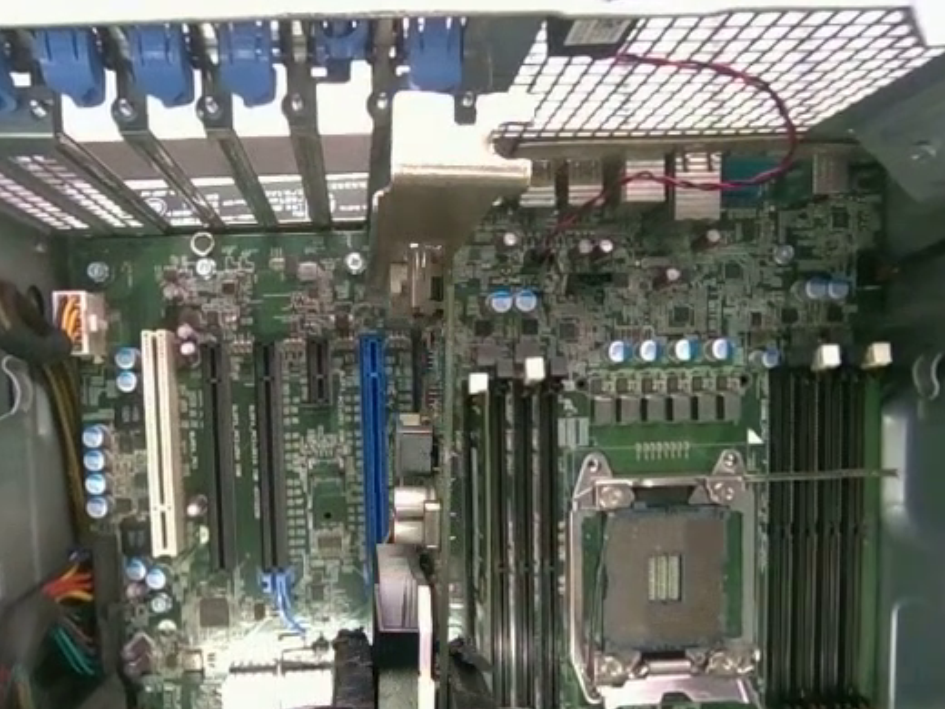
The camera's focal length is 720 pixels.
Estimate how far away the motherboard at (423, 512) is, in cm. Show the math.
Real size: about 31.4 cm
Opposite edges: (99, 528), (875, 490)
Size in pixels = sqrt((875 - 99)^2 + (528 - 490)^2) = 777 px
Distance = focal length * real size / size in pixels = 720 * 31.4 / 777 = 29.1 cm
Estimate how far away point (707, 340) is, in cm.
28.3
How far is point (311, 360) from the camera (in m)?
0.273
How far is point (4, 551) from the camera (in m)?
0.234
